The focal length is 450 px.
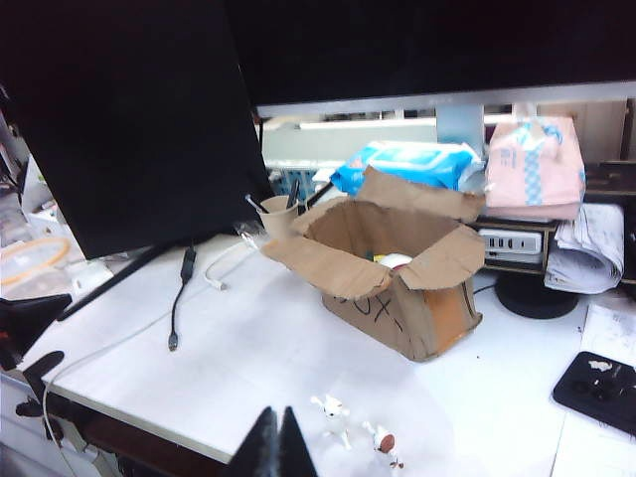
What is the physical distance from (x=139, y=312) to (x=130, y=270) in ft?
0.501

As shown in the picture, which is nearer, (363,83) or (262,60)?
(363,83)

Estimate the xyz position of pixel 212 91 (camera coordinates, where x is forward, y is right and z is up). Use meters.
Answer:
(0.757, -0.186, 0.243)

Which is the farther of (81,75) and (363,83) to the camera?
(81,75)

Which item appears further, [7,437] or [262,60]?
[7,437]

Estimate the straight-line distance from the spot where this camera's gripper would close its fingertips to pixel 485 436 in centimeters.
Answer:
42.2

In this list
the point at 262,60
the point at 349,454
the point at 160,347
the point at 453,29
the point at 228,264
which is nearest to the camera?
the point at 349,454

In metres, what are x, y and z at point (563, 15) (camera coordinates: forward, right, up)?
(0.511, 0.271, 0.250)

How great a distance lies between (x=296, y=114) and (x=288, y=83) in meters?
0.049

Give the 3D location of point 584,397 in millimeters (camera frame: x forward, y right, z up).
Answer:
(452, 260, -159)

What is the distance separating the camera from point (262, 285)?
2.458 ft

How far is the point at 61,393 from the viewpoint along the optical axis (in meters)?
0.626

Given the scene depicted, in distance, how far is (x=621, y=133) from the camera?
66.5 centimetres

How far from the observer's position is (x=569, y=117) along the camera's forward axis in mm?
683

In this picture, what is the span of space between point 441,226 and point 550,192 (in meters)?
0.133

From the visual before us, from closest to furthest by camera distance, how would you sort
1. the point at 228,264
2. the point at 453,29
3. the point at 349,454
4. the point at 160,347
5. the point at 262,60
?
1. the point at 349,454
2. the point at 453,29
3. the point at 160,347
4. the point at 262,60
5. the point at 228,264

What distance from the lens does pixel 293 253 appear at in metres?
0.566

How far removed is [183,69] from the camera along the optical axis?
2.417 feet

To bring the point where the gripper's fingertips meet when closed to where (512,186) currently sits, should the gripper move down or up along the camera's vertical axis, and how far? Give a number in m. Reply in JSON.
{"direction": "up", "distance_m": 0.100}

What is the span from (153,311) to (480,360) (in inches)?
19.88

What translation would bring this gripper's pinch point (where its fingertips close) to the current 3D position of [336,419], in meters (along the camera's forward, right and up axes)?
(0.357, 0.022, -0.146)

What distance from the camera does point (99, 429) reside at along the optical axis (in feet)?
1.999

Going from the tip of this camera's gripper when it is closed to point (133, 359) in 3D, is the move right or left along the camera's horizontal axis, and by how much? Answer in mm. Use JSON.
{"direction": "left", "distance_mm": 259}

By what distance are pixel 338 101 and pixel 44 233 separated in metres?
0.788

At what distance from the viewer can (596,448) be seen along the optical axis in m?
0.416

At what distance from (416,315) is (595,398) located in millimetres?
189

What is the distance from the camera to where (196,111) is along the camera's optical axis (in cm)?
77.0
